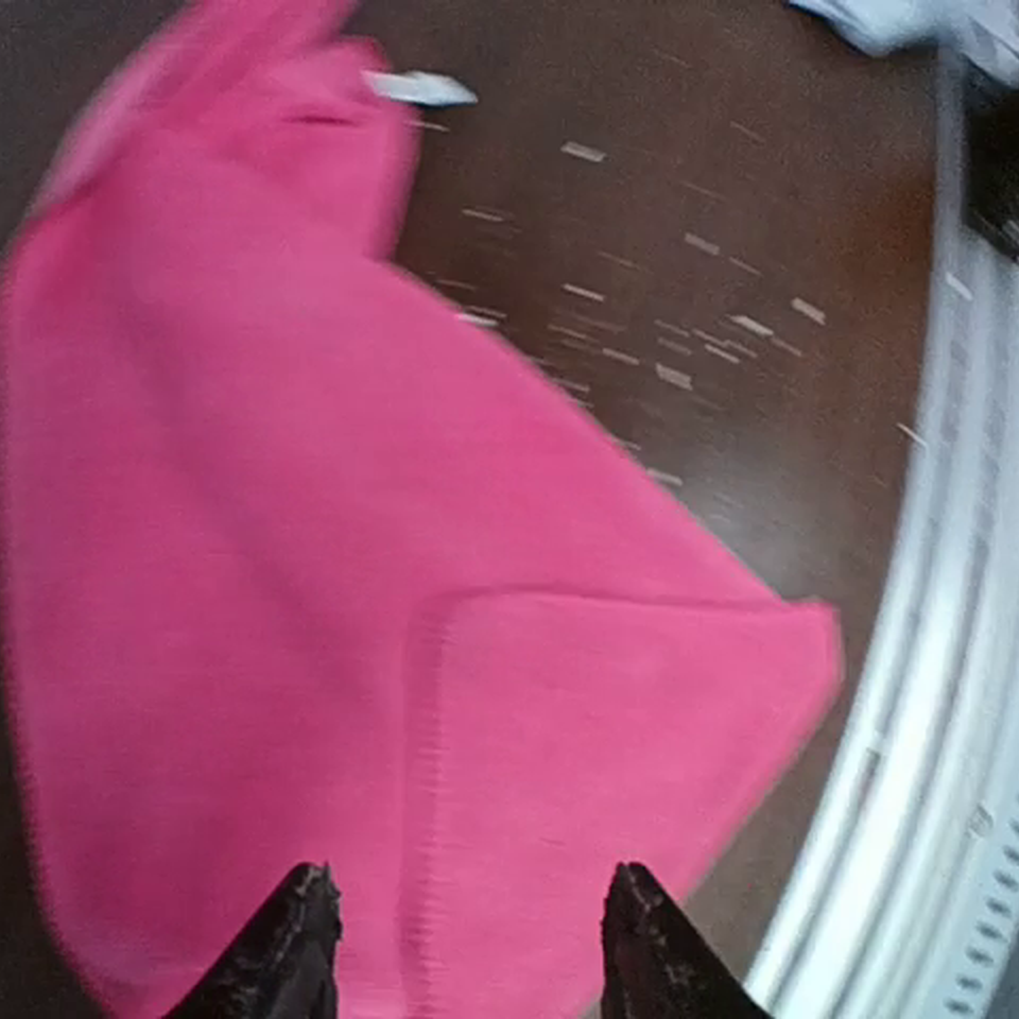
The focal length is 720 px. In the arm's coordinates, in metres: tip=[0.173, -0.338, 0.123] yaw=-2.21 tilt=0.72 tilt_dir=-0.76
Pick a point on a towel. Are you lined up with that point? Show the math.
Towel: at (349, 606)
Where the gripper would land if it went straight down: (426, 817)
Error right in the image ≈ -0.024 m
Error up in the image ≈ 0.064 m
Image right, in the arm's axes = (cos(yaw), sin(yaw)) = (cos(-2.21), sin(-2.21)) = (-0.597, -0.803)
Image up, in the arm's axes = (-sin(yaw), cos(yaw)) = (0.803, -0.597)
Move = error right · image right + error up · image up = -0.024 · (-0.597, -0.803) + 0.064 · (0.803, -0.597) = (0.066, -0.019) m
New position = tip + move = (0.173, -0.338) + (0.066, -0.019) = (0.239, -0.357) m
Length of the move = √(0.066² + (-0.019)²) = 0.069 m
Lined up (within 0.02 m)? 0.069 ≥ 0.02, so no
